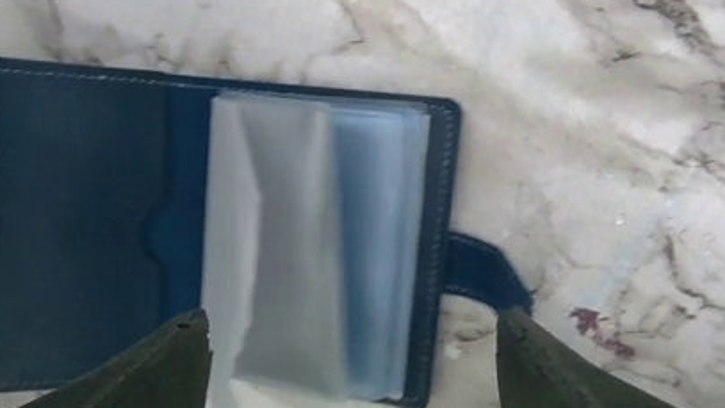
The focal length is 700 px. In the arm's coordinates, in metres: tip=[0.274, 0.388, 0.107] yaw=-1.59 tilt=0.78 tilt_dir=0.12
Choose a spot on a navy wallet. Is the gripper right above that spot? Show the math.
Navy wallet: at (141, 196)
Spot straight below the gripper: (394, 271)
Offset right in the image ≈ -0.080 m
Offset up in the image ≈ 0.025 m
Image right, in the arm's axes = (cos(yaw), sin(yaw)) = (cos(-1.59), sin(-1.59)) = (-0.019, -1.000)
Image up, in the arm's axes = (-sin(yaw), cos(yaw)) = (1.000, -0.019)
Move = offset right × image right + offset up × image up = -0.080 × (-0.019, -1.000) + 0.025 × (1.000, -0.019) = (0.027, 0.080) m
New position = tip + move = (0.274, 0.388) + (0.027, 0.080) = (0.301, 0.468) m
Distance to move = √(0.027² + 0.080²) = 0.084 m
Lined up (within 0.02 m)? 0.084 ≥ 0.02, so no
